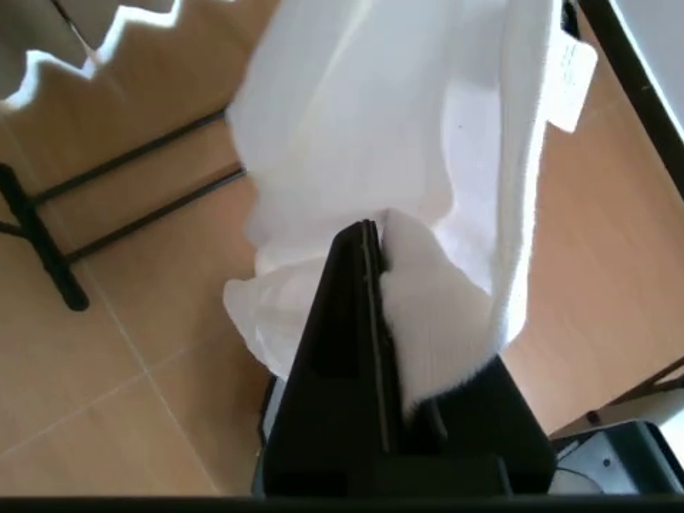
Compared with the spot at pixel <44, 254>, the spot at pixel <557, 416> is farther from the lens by 9.8 inches.
